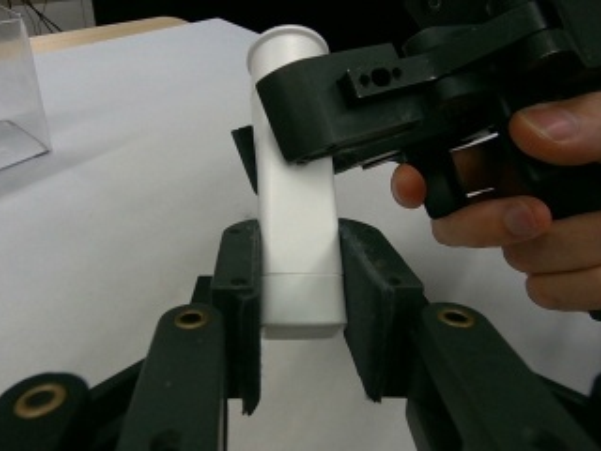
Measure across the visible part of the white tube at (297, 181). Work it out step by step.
Physical size: about 1.7 cm
Edges: (259, 184), (334, 179)
Size in the image = sqrt((334 - 259)^2 + (184 - 179)^2) = 75 px
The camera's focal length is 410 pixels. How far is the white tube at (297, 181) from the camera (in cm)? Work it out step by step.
Distance = focal length * physical size / size in the image = 410 * 1.7 / 75 = 9.3 cm
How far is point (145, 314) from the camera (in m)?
0.195
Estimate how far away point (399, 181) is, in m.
0.161
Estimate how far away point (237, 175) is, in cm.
29.1
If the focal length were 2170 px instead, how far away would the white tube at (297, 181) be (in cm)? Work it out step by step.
Distance = focal length * physical size / size in the image = 2170 * 1.7 / 75 = 49.2 cm
